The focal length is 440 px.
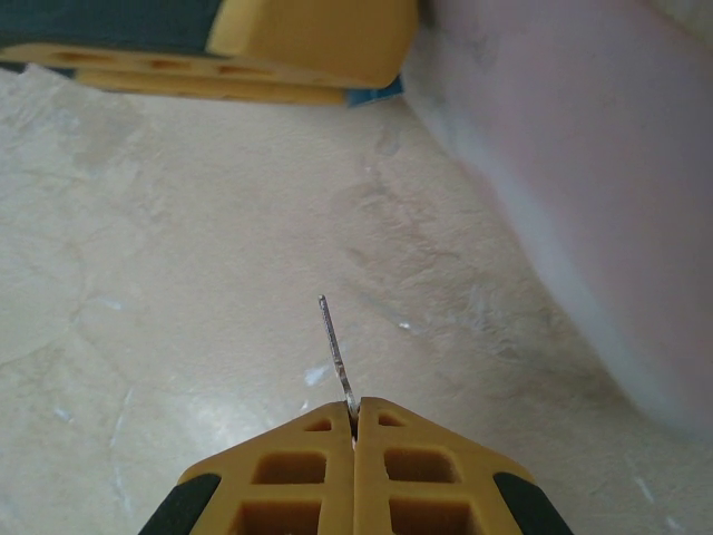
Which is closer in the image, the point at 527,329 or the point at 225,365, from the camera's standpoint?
the point at 527,329

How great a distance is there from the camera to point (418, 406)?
135 millimetres

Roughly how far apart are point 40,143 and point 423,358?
0.741 feet

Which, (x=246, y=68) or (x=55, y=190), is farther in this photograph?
(x=55, y=190)

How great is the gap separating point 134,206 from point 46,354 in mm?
73

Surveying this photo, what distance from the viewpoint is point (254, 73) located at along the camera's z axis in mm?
75

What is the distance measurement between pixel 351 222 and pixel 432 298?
4.1cm

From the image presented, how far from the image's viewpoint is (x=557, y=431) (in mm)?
121

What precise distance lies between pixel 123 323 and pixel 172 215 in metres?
0.049

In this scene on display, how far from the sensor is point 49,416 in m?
0.177

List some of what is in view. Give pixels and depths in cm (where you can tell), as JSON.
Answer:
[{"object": "thin silver key", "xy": [334, 351]}, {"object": "table", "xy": [167, 279], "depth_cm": 17.7}]

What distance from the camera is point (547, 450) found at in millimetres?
121

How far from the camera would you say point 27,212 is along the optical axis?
0.707 feet

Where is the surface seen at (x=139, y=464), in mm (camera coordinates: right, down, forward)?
(-78, 73, 158)

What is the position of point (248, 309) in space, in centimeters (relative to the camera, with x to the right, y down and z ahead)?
(-3.9, 1.6, 16.2)

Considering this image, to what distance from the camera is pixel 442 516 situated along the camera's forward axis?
61 millimetres

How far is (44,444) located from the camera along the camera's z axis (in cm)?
17.4

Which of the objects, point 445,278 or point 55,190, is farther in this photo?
point 55,190
